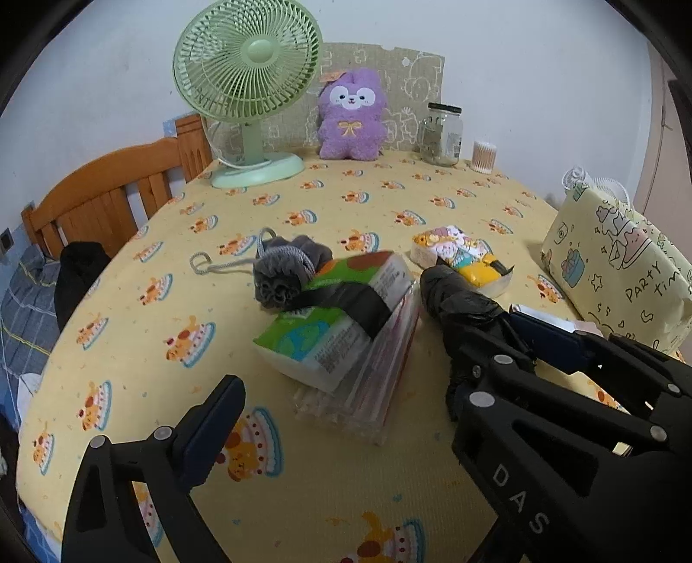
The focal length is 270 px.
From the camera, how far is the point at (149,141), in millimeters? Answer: 438
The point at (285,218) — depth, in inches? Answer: 10.9
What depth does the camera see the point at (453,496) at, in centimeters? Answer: 9.0
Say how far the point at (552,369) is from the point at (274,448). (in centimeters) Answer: 17.5
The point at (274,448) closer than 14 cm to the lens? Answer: yes
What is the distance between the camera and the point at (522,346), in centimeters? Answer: 11.0
